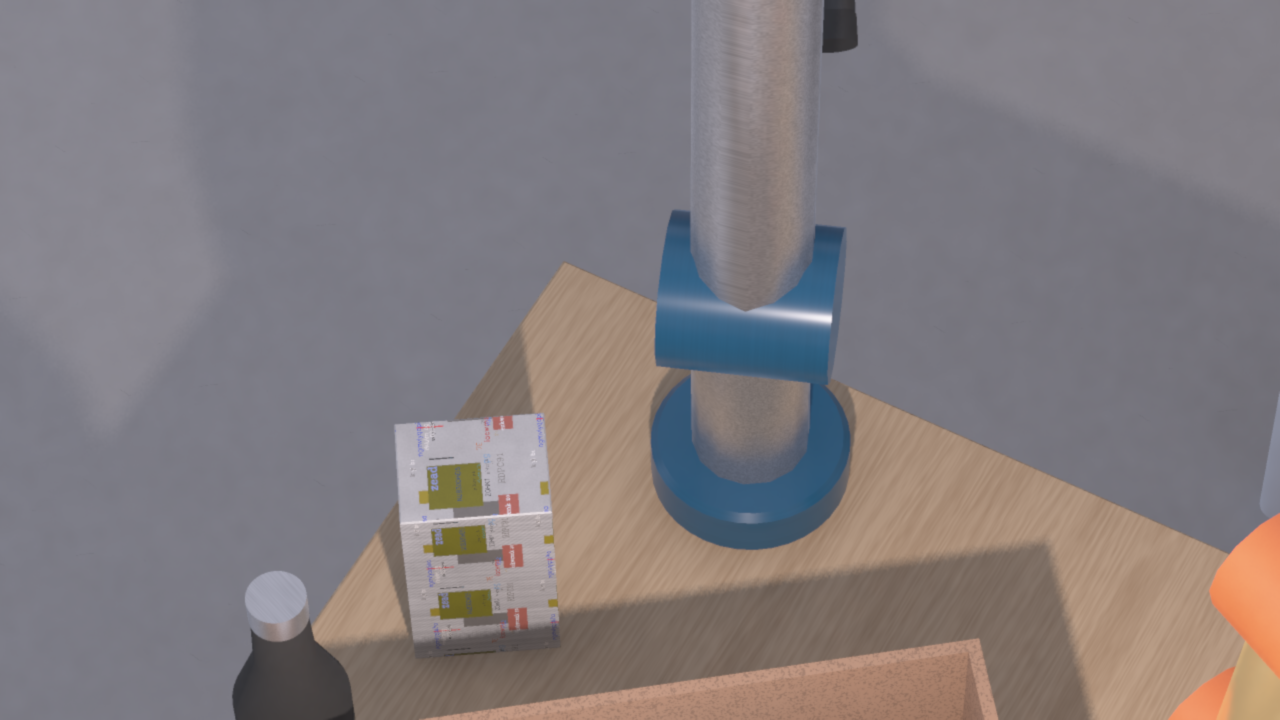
Which of point x=887, y=447 and point x=859, y=385 is at the greater distance from the camera?
Point x=859, y=385
which of point x=254, y=392 and point x=691, y=489 does the camera see from farther away
Point x=254, y=392
Of the box at x=477, y=535 and point x=118, y=328, which lies nearer to the camera?
The box at x=477, y=535
